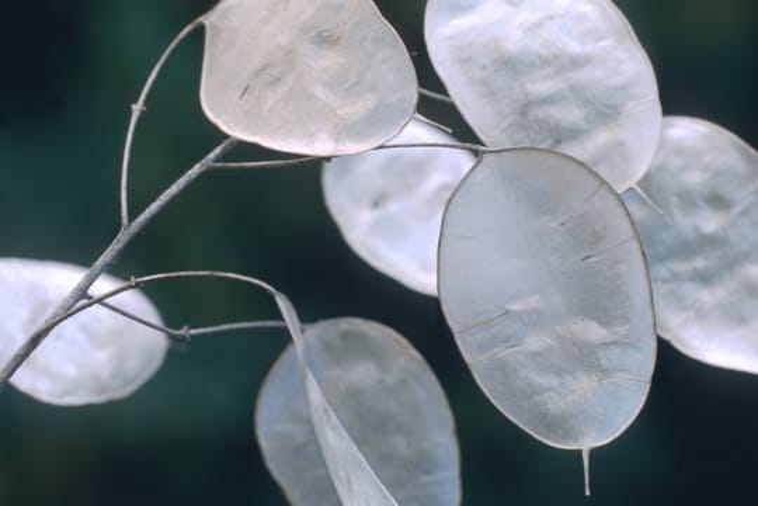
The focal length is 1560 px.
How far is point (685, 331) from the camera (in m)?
0.22
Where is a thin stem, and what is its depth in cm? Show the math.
Location: (326, 159)
Opposite edges: (211, 165), (503, 148)
Size in pixels = √((503 − 211)² + (165 − 148)²) = 292 px
True size ≈ 4.0 cm
Distance = focal length × true size ÷ size in pixels = 1560 × 4.0 ÷ 292 = 21.4 cm
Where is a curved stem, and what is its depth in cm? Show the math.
Location: (138, 113)
Opposite edges: (121, 225), (200, 17)
Size in pixels = √((200 − 121)² + (225 − 17)²) = 222 px
True size ≈ 3.3 cm
Distance = focal length × true size ÷ size in pixels = 1560 × 3.3 ÷ 222 = 23.2 cm
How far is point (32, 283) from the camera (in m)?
0.26
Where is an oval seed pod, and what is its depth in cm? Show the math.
Location: (549, 295)
Opposite edges: (504, 152), (594, 444)
Size in pixels = √((594 − 504)² + (444 − 152)²) = 306 px
True size ≈ 3.9 cm
Distance = focal length × true size ÷ size in pixels = 1560 × 3.9 ÷ 306 = 19.9 cm
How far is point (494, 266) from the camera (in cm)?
20.0
